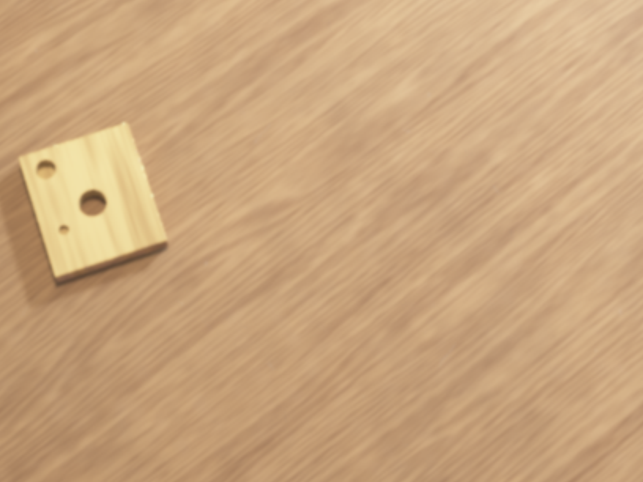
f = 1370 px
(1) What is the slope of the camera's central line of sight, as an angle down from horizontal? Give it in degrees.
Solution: 75 degrees
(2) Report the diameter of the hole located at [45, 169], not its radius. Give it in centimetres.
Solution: 1.2cm
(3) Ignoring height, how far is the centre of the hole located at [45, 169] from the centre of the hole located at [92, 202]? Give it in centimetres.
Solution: 3.4cm
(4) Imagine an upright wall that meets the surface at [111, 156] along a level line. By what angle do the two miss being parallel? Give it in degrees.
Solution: 90 degrees
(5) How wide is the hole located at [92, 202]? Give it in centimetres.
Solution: 1.6cm
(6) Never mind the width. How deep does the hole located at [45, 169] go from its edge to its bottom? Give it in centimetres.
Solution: 0.8cm
